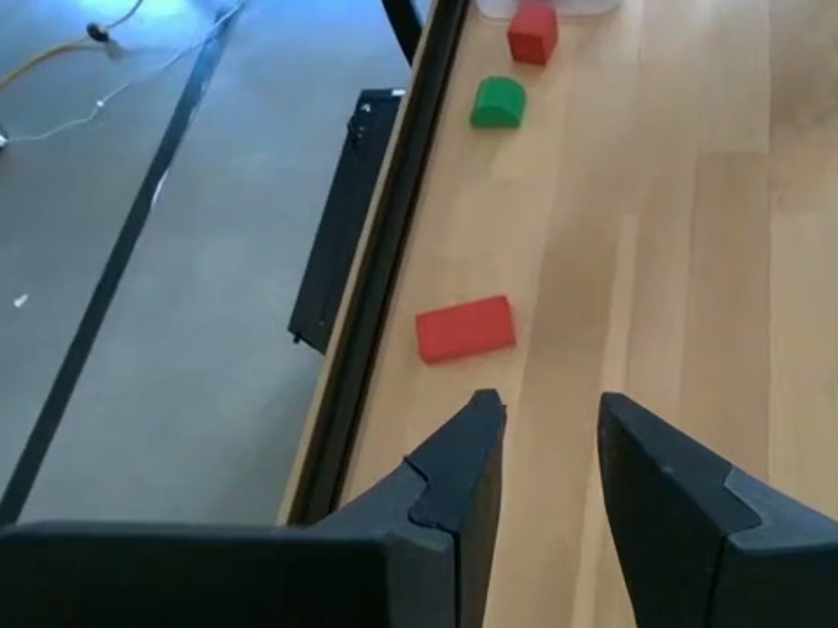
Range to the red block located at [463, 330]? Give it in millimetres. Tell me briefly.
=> The red block located at [463, 330] lies at roughly 356 millimetres from the camera.
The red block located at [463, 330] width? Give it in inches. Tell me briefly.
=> The width of the red block located at [463, 330] is 1.3 inches.
